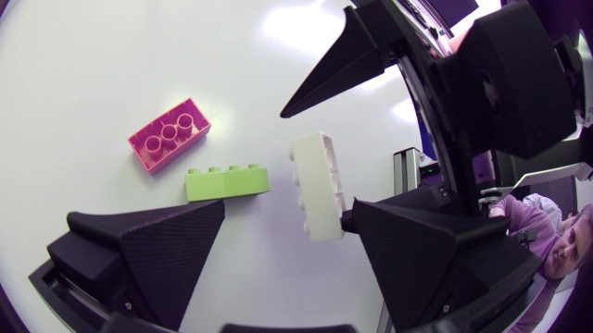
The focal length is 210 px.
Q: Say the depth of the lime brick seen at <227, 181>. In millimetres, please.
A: approximately 146 millimetres
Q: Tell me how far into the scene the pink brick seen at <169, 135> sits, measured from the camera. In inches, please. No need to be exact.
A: approximately 6 inches
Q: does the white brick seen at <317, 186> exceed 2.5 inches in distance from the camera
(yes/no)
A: yes
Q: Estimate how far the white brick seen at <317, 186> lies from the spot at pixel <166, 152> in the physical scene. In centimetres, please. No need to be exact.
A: approximately 12 centimetres
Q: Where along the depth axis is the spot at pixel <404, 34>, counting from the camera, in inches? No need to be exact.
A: approximately 3 inches
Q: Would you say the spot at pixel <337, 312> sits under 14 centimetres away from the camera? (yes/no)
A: no
